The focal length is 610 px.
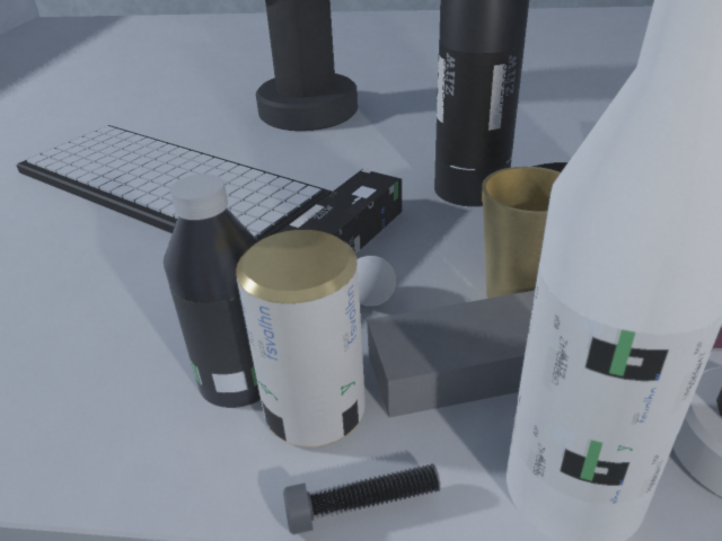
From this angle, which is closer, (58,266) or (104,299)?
(104,299)

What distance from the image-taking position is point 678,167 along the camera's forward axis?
0.673ft

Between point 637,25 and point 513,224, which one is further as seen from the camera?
point 637,25

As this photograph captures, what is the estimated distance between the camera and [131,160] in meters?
0.688

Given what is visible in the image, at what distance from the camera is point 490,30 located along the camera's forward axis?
1.671 feet

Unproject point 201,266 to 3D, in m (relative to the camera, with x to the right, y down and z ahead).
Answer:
(-0.090, -0.002, 0.346)

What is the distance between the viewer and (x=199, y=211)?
1.102 ft

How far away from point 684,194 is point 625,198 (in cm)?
1.8

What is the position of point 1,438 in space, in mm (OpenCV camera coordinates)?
(-232, 109, 395)

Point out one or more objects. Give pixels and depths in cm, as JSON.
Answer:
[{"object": "keyboard", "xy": [149, 174], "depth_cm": 65.9}, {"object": "bolt", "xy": [355, 495], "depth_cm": 33.2}, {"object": "bottle", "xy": [211, 290], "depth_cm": 35.0}, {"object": "ball", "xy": [375, 281], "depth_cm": 46.3}]

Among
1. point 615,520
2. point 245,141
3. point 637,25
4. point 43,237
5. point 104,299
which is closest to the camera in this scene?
point 615,520

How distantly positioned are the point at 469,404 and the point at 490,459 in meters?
0.044

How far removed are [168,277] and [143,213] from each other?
266mm

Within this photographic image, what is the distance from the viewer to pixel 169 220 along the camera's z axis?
584 millimetres

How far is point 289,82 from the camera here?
0.770m

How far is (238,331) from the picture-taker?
1.224 ft

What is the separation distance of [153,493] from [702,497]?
311 millimetres

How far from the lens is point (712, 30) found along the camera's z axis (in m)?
0.189
